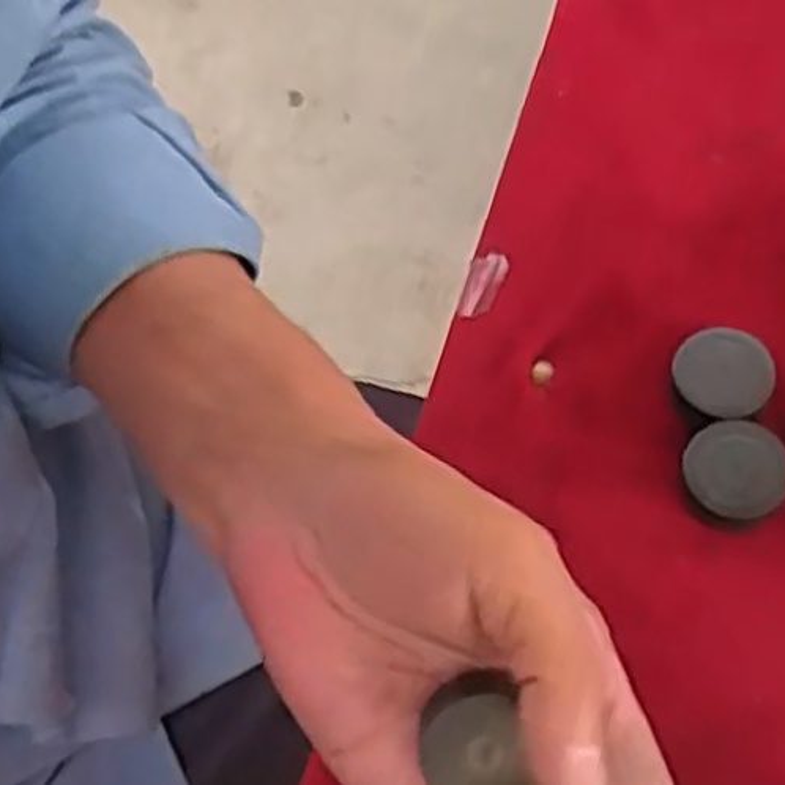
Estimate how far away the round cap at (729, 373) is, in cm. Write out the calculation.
Edge pixels: (670, 372), (776, 372)
Real size ≈ 3.5 cm
Size in the image = 776 - 670 = 106 px
Focal length ≈ 1070 px
Distance from the camera = focal length × real size / size in the image = 1070 × 3.5 / 106 = 35.3 cm
